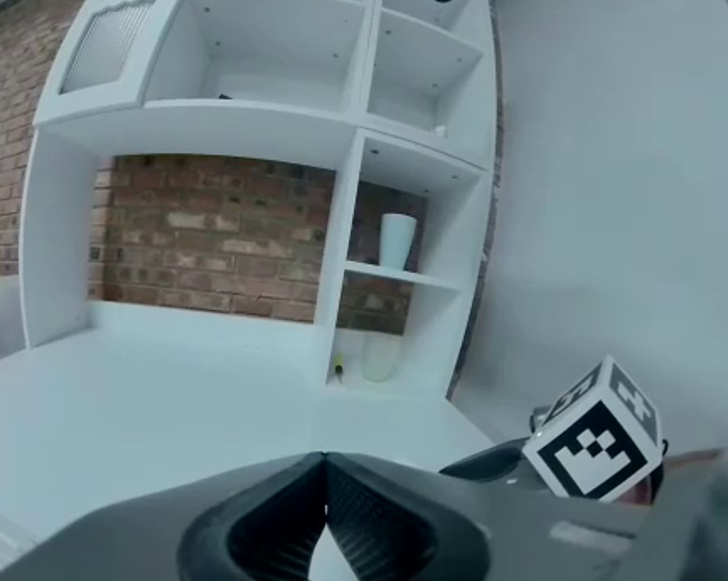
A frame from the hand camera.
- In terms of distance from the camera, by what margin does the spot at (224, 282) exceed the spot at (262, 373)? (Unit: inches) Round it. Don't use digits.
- Eight inches.
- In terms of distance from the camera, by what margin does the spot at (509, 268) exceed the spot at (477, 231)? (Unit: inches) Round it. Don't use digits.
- Twelve inches.
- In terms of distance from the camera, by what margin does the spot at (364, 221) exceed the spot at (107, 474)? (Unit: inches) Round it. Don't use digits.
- Twenty-five inches.
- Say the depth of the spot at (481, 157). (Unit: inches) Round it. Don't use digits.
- Twenty inches.
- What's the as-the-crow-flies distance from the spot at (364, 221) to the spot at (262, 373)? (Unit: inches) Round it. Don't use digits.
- Twenty-one inches.
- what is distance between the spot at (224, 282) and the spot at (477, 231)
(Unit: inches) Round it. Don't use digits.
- Twenty-seven inches.
